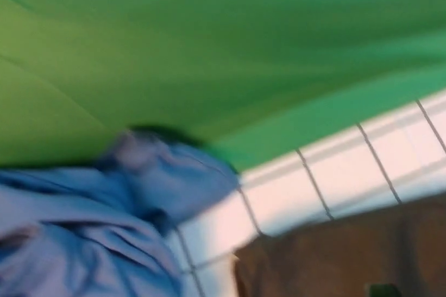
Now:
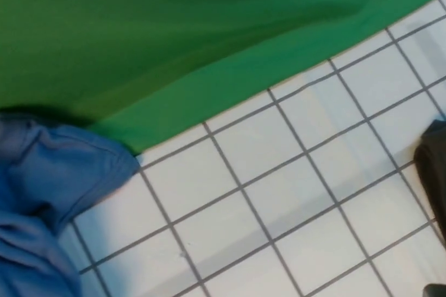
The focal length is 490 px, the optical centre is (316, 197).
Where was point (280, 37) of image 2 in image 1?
[376, 79]
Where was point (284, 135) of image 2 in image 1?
[370, 169]
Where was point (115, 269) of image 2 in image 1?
[210, 275]
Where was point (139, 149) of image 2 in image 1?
[240, 168]
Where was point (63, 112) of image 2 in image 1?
[183, 131]
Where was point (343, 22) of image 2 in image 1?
[436, 69]
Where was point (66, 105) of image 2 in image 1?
[186, 126]
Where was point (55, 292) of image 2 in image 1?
[161, 290]
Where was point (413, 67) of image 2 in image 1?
out of view
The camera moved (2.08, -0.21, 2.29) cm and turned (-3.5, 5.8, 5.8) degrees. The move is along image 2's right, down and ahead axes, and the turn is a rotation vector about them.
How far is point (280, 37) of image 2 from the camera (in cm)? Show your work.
In image 1: (376, 79)
Lens distortion: small
With the camera's turn undone = (376, 79) rotated by (3.5, -5.8, -5.8) degrees = (313, 45)
Shift in x = 313 - 280 = 33 px
Pixels from centre = 313 - 316 = -3 px
Depth = (focal length × move right - pixels from centre × move ahead) / shift = (490 × 2.08 - (-3) × 2.29) / 33 = (1019.2 - (-6.87)) / 33 = 1026.07 / 33 = 31.1 cm
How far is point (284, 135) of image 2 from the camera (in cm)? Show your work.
In image 1: (370, 169)
Lens distortion: small
With the camera's turn undone = (370, 169) rotated by (3.5, -5.8, -5.8) degrees = (316, 136)
Shift in x = 316 - 284 = 32 px
Pixels from centre = 316 - 316 = 0 px
Depth = (focal length × move right - pixels from centre × move ahead) / shift = (490 × 2.08 - 0 × 2.29) / 32 = (1019.2 - 0) / 32 = 1019.2 / 32 = 31.9 cm
